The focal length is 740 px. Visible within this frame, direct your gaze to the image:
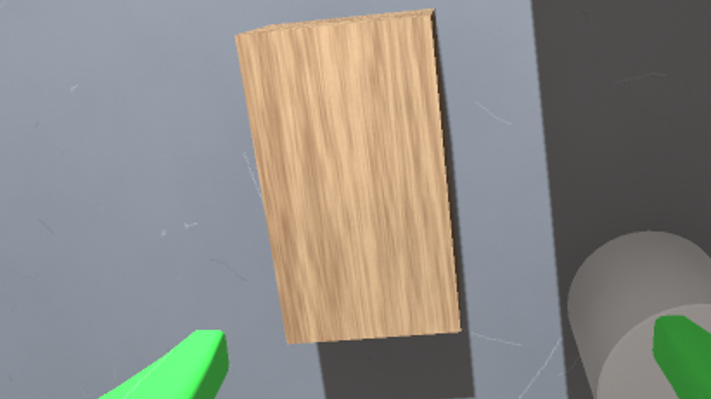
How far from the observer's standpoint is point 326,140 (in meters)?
0.176

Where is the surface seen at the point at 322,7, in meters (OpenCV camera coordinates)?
(-0.009, -0.051, 0.199)

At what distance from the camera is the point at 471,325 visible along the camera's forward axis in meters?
0.221

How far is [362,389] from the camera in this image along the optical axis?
0.232m

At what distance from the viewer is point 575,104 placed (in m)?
0.197

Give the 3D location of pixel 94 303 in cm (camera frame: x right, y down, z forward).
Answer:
(-7.9, 3.2, 23.5)

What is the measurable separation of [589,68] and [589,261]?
0.055 meters

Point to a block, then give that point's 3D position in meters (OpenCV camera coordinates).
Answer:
[355, 175], at (0.000, -0.006, 0.177)

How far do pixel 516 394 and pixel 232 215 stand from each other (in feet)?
0.334

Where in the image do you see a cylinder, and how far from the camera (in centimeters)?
(623, 339), 16.4 centimeters

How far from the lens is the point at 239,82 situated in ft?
0.682

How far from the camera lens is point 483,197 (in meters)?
0.209

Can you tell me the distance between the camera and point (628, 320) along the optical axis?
0.167 m

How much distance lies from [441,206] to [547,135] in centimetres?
4.5

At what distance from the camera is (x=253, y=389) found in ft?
0.777
